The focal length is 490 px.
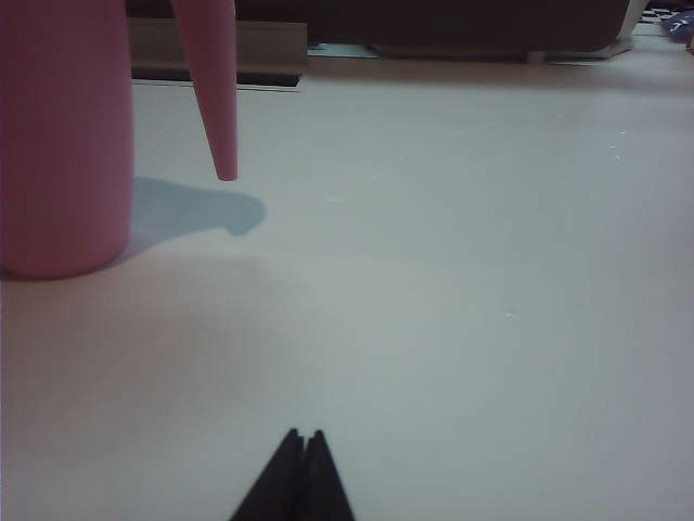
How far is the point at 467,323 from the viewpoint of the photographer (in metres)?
0.29

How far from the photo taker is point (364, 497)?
0.21m

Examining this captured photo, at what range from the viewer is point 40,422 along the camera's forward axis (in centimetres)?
23.7

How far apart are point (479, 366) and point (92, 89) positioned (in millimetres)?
258

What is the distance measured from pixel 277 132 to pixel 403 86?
21.1 centimetres

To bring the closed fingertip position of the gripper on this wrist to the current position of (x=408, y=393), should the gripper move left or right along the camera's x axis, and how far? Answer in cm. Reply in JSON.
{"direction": "right", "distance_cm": 3.7}

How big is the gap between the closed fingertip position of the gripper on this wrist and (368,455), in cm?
14.1

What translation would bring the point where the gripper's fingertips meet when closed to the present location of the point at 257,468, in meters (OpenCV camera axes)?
(-0.034, 0.056, 0.124)

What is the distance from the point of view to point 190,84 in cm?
63.6

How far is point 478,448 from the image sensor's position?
228 millimetres

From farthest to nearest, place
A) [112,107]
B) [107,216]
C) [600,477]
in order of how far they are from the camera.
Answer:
[107,216]
[112,107]
[600,477]

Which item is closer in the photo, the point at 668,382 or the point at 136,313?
the point at 668,382

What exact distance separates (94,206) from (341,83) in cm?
41.1

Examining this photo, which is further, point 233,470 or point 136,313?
point 136,313

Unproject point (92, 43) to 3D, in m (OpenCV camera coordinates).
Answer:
(-0.134, -0.111, 0.255)

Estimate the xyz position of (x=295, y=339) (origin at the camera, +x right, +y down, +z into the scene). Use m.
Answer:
(-0.033, 0.046, 0.282)

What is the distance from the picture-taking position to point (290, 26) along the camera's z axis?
675 millimetres

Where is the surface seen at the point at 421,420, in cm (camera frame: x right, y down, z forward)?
(3.3, 7.8, 24.0)

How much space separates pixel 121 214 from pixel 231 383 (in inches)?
6.14

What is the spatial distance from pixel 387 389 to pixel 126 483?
12.6cm

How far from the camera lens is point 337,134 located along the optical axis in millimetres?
514

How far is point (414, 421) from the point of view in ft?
0.79

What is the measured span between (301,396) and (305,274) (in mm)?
99

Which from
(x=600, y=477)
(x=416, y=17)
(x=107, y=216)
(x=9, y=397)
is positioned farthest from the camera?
(x=416, y=17)

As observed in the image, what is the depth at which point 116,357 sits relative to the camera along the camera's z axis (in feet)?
0.89

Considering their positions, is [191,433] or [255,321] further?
[255,321]

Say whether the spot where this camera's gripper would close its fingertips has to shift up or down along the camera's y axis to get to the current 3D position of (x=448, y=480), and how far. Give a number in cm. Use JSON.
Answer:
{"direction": "down", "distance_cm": 5.9}
